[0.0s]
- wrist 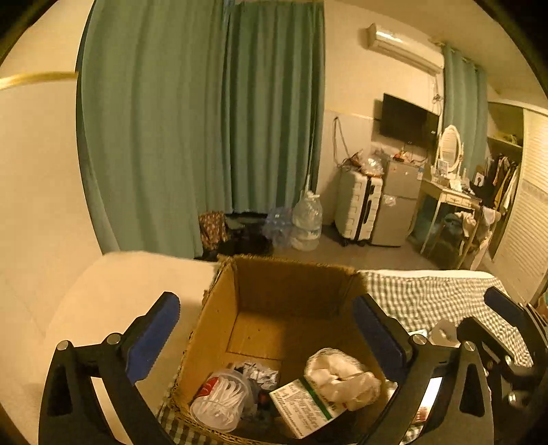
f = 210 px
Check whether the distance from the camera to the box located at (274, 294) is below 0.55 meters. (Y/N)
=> Y
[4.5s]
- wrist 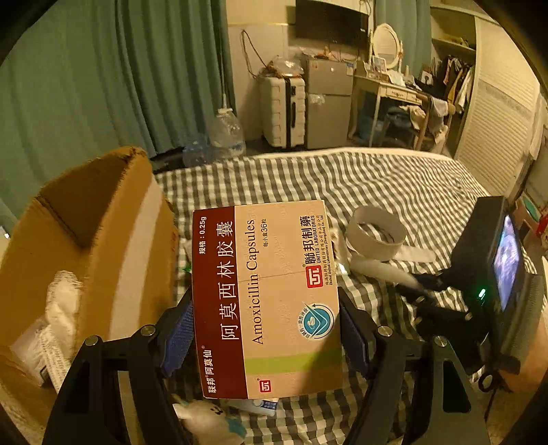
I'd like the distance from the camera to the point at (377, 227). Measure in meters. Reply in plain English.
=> It's 0.28 meters away.
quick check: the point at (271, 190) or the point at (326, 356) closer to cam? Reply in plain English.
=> That's the point at (326, 356).
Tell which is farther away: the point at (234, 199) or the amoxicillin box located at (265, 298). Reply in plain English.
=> The point at (234, 199), I'd say.
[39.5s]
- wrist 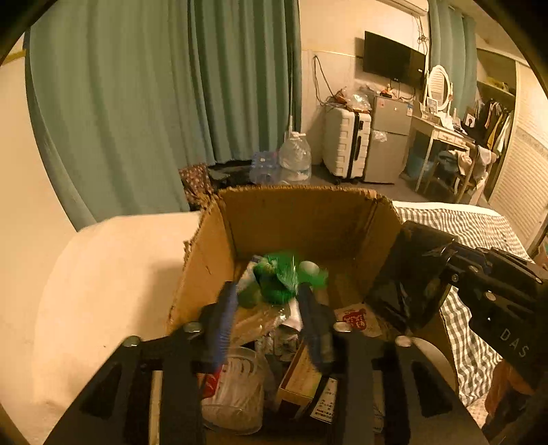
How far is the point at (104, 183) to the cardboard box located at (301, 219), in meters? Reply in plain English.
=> roughly 0.71 meters
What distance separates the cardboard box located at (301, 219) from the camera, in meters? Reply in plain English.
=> Roughly 0.26 meters.
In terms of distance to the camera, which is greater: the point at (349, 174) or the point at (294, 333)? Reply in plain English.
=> I think the point at (349, 174).
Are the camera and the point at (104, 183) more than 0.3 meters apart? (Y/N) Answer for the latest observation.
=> Y
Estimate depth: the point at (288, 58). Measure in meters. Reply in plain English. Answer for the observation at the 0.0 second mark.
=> 1.42 meters, roughly.
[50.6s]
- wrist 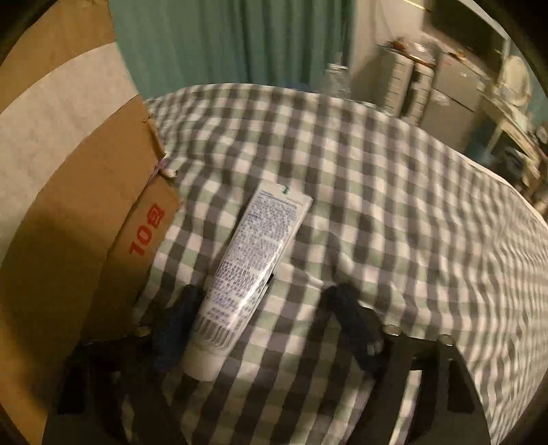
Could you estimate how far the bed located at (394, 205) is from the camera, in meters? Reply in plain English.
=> The bed located at (394, 205) sits about 0.12 meters away.
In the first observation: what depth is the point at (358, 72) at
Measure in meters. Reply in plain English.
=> Its depth is about 1.37 meters.
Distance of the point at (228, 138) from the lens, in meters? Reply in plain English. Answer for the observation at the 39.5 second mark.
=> I'd say 1.80 meters.
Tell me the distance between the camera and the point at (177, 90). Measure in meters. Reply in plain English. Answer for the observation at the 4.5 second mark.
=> Close to 1.40 meters.
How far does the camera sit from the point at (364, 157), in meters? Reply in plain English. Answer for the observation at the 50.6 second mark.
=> 0.13 meters.
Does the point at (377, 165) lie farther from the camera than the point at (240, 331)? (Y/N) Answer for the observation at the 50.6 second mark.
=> Y
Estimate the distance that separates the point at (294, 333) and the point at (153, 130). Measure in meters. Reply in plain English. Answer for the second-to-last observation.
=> approx 1.06 meters
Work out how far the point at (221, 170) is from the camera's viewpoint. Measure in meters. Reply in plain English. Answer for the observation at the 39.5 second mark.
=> I'd say 1.83 meters.
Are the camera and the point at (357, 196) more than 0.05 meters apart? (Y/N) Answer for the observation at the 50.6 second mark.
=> Y
